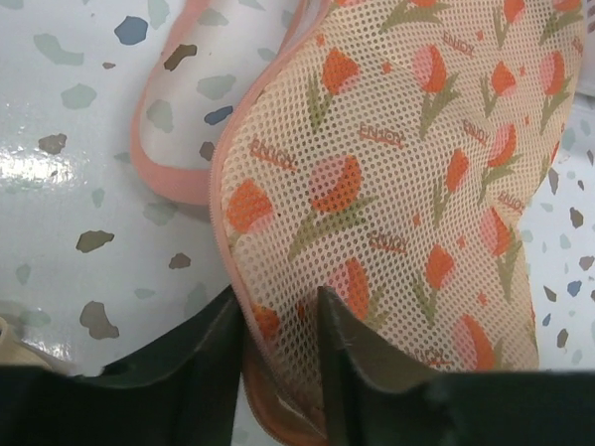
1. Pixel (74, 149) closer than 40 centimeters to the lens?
yep
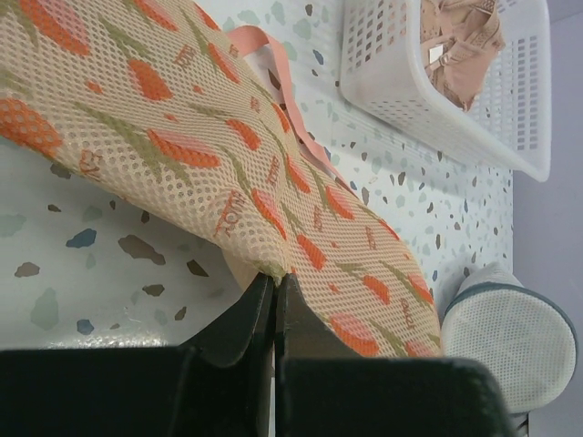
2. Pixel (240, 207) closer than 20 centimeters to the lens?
yep
